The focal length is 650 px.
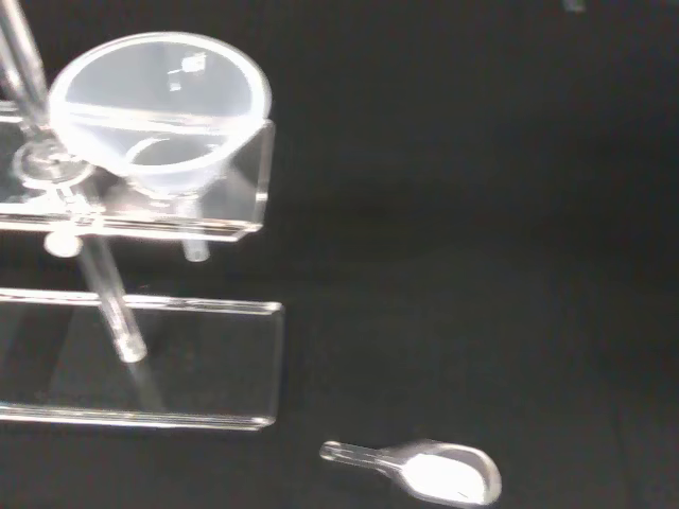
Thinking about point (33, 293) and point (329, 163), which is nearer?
point (33, 293)

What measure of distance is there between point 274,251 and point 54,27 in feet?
1.276

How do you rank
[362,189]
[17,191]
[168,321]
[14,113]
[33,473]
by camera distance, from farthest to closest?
[362,189] > [168,321] > [33,473] > [14,113] > [17,191]

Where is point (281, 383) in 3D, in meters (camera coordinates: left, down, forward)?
(0.042, 0.087, 0.442)

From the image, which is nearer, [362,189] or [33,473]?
[33,473]

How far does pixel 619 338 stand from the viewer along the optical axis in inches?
18.97

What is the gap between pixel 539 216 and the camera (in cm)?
55.8

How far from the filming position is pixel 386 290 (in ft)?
1.633

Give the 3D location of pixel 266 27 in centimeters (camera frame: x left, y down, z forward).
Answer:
(8.3, -25.2, 71.8)

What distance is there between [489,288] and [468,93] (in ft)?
0.816

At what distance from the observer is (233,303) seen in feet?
1.576

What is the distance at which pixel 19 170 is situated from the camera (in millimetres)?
303

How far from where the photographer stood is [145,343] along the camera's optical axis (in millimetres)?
455

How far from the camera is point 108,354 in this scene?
0.447 m

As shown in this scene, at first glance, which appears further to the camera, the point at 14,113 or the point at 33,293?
the point at 33,293

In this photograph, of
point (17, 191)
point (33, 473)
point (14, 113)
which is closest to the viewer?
point (17, 191)

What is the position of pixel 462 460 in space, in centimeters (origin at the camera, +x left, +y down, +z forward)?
(-7.4, 12.8, 40.6)

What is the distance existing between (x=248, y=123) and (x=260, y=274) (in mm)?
241

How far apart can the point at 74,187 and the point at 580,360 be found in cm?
35.5

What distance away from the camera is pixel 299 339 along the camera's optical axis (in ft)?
1.523

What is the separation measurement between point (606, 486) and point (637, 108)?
16.12 inches

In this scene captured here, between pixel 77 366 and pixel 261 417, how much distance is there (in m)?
0.130

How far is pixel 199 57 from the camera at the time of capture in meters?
0.301
